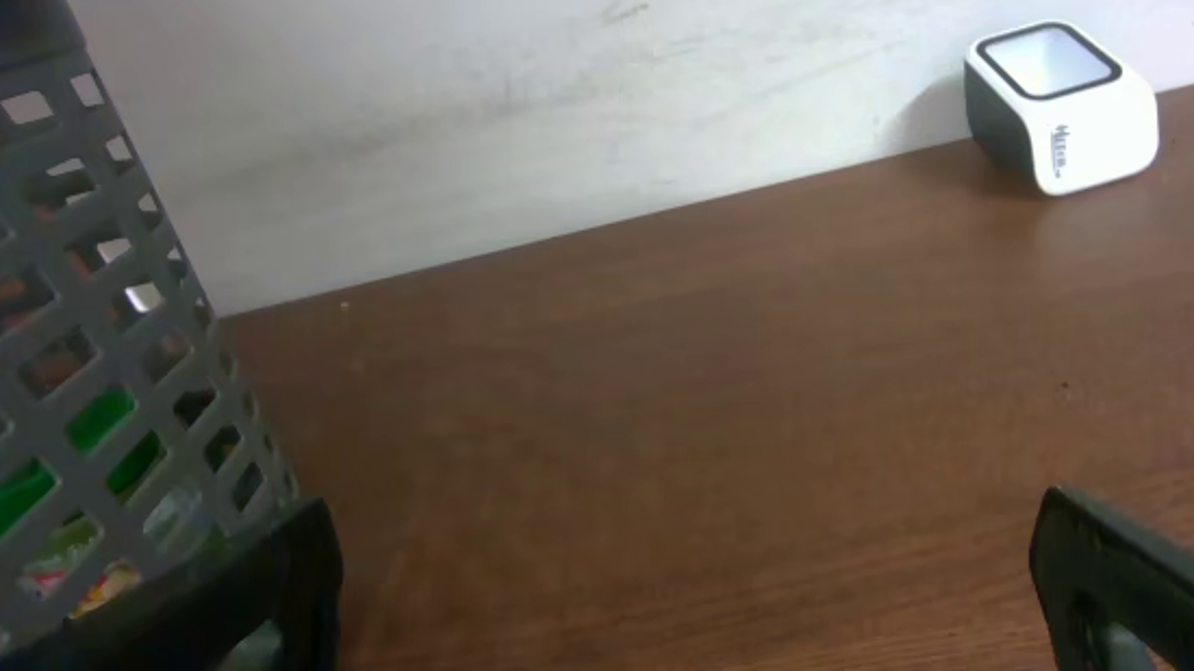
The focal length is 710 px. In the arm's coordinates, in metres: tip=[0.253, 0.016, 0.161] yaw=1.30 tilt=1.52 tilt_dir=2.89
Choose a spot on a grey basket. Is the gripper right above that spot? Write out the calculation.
Grey basket: pixel (107, 331)
Where the gripper would land: below the image
Error right in the image ≈ -0.200 m
Error up in the image ≈ 0.126 m
Image right, in the arm's axes = (cos(yaw), sin(yaw)) = (cos(1.30), sin(1.30)) = (0.267, 0.964)
Image up, in the arm's axes = (-sin(yaw), cos(yaw)) = (-0.964, 0.267)
Move = error right * image right + error up * image up = -0.200 * (0.267, 0.964) + 0.126 * (-0.964, 0.267) = (-0.175, -0.159) m
New position = tip + move = (0.253, 0.016) + (-0.175, -0.159) = (0.078, -0.143) m
Length of the move = sqrt((-0.175)^2 + (-0.159)^2) = 0.236 m
Lined up (within 0.02 m)? 0.236 >= 0.02, so no
